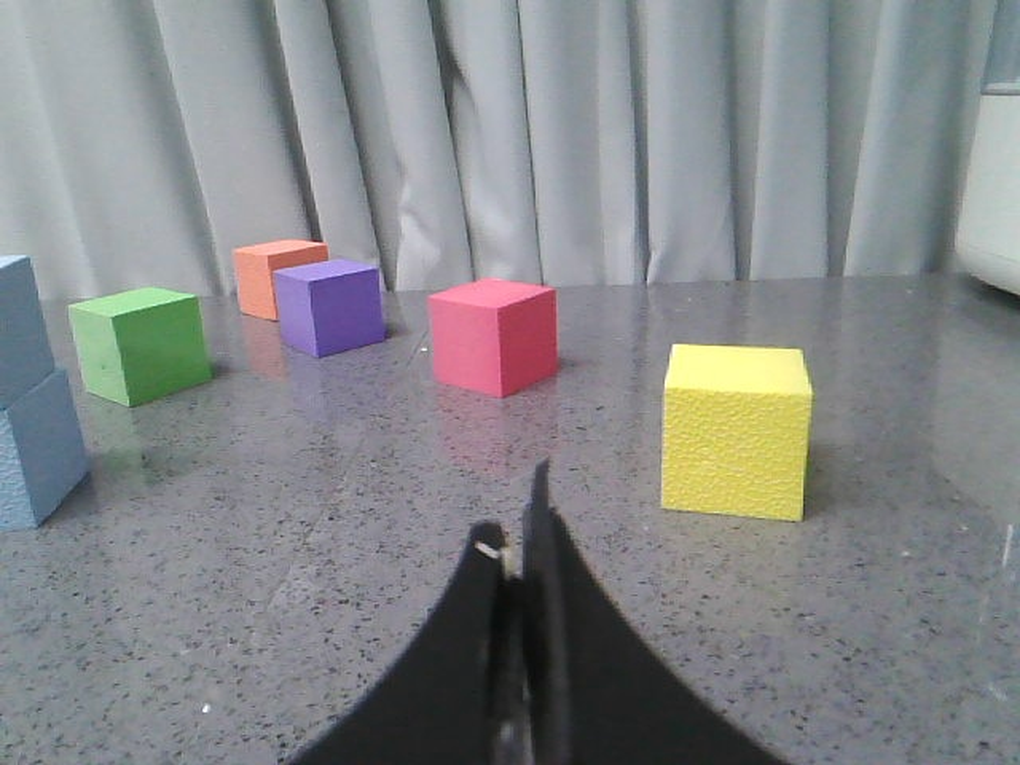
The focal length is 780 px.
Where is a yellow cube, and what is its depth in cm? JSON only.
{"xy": [737, 431], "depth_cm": 33.4}
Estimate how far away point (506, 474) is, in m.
0.398
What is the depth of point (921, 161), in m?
0.719
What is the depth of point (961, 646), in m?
0.263
